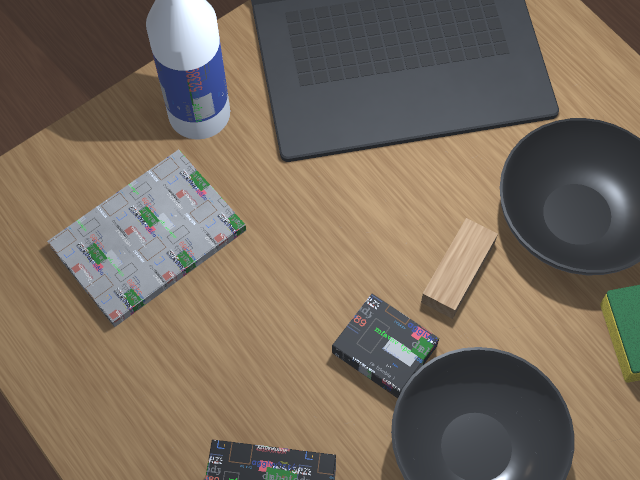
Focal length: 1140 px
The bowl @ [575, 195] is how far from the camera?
about 133 centimeters
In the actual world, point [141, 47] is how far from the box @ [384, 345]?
about 120 centimeters
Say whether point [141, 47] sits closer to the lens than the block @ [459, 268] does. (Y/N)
N
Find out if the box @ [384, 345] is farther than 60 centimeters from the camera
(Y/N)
Y
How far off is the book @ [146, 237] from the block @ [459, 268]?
about 36 centimeters
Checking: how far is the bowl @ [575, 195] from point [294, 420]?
about 42 centimeters
